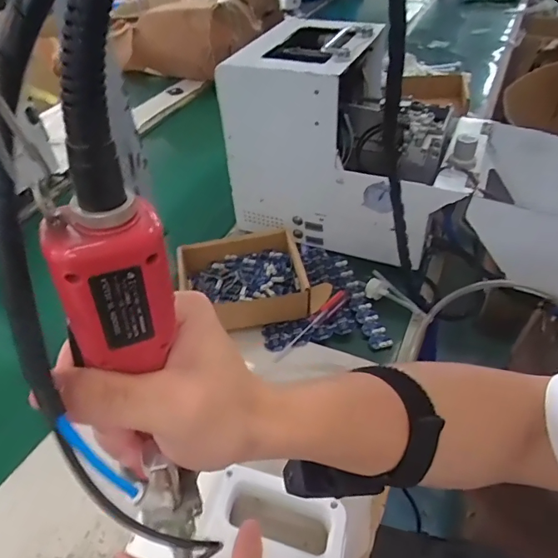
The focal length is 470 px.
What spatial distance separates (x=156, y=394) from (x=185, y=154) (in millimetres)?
1190

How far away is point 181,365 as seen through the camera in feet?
0.664

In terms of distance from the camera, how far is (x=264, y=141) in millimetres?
634

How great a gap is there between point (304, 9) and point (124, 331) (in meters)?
1.963

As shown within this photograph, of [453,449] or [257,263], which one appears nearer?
[453,449]

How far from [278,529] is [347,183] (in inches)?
16.61

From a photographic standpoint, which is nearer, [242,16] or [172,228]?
[242,16]

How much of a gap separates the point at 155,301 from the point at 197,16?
1162mm

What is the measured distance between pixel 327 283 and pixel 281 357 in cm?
13.0

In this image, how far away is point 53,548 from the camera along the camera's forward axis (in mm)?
434

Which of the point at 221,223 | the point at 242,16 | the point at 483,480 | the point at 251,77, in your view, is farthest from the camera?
the point at 221,223

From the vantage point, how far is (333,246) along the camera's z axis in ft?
2.345

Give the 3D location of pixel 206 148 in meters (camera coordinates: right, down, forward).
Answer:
(-0.195, -0.353, 1.263)

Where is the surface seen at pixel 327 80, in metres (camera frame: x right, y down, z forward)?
(0.058, -0.237, 0.556)

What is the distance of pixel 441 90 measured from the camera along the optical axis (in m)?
1.165

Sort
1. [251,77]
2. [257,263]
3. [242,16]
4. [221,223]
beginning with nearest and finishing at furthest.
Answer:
[251,77], [257,263], [242,16], [221,223]

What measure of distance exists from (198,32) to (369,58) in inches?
26.80

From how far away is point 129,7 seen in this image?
2455 mm

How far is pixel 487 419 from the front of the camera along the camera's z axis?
32.3 cm

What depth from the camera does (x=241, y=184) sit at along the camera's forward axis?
697mm

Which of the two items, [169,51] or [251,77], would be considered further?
[169,51]

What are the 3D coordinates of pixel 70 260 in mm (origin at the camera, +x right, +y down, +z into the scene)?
(-68, -6, 152)

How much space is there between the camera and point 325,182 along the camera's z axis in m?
0.640
